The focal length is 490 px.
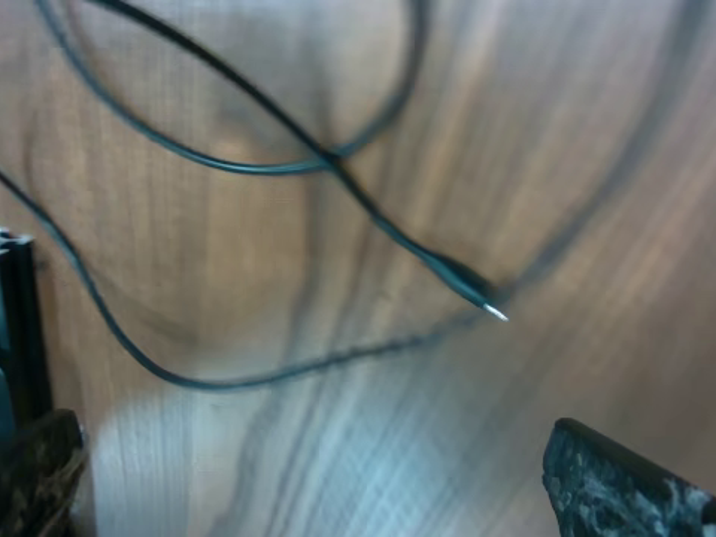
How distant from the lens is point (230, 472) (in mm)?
236

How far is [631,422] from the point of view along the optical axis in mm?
178

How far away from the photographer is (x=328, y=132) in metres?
0.160

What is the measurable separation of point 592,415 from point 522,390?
26mm

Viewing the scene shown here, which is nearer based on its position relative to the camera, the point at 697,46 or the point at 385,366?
the point at 697,46

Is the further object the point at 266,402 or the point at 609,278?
the point at 266,402

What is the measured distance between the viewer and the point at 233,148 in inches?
6.68

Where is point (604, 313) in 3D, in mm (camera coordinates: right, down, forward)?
(81, 15, 165)

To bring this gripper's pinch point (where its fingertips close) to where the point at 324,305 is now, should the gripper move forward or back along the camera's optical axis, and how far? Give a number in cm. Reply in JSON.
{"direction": "forward", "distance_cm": 9.2}

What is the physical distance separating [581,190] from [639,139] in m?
0.020

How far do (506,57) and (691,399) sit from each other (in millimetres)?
128

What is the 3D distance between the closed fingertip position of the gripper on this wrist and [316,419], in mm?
120

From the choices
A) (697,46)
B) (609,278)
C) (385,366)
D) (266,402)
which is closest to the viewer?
(697,46)

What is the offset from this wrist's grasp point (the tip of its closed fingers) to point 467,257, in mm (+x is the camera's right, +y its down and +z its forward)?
(45, -38, 72)

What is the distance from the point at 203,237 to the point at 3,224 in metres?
0.102

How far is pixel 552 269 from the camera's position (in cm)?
16.3

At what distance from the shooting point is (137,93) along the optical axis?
0.555 feet

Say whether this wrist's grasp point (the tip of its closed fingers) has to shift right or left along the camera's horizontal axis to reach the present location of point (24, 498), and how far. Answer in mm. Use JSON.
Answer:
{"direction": "left", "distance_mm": 46}

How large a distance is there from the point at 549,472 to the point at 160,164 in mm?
160

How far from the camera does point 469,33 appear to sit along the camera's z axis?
141mm

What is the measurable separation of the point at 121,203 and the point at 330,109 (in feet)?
0.314

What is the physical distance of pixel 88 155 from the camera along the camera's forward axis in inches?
7.23

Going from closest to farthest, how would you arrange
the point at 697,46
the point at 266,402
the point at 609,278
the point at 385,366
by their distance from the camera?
the point at 697,46
the point at 609,278
the point at 385,366
the point at 266,402

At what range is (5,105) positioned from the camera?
0.183m

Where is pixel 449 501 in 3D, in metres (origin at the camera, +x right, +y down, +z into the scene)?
(0.039, 0.101, 0.212)

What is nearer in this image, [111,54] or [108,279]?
[111,54]

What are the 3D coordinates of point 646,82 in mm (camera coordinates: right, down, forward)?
(78, -51, 137)
